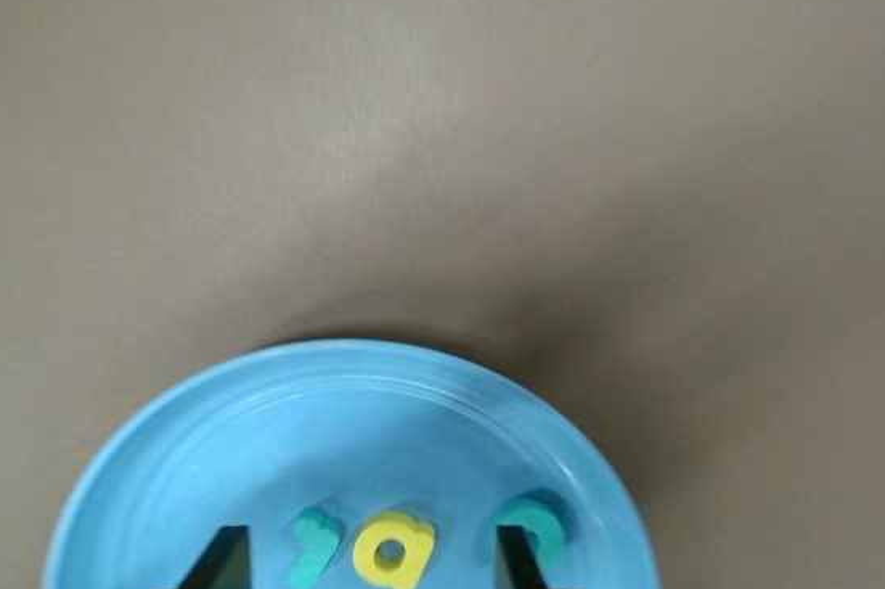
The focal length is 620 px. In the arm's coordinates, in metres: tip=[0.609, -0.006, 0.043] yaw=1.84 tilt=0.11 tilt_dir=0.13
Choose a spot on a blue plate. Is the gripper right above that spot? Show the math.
Blue plate: pixel (199, 440)
Spot straight below the gripper: (383, 472)
Offset right in the image ≈ -0.060 m
Offset up in the image ≈ 0.015 m
Image right, in the arm's axes = (cos(yaw), sin(yaw)) = (cos(1.84), sin(1.84)) = (-0.266, 0.964)
Image up, in the arm's axes = (-sin(yaw), cos(yaw)) = (-0.964, -0.266)
Move = offset right × image right + offset up × image up = -0.060 × (-0.266, 0.964) + 0.015 × (-0.964, -0.266) = (0.002, -0.062) m
Target = tip + move = (0.609, -0.006) + (0.002, -0.062) = (0.611, -0.068) m
Distance to move = √(0.002² + (-0.062)²) = 0.062 m
Lined up (within 0.02 m)? 0.062 ≥ 0.02, so no
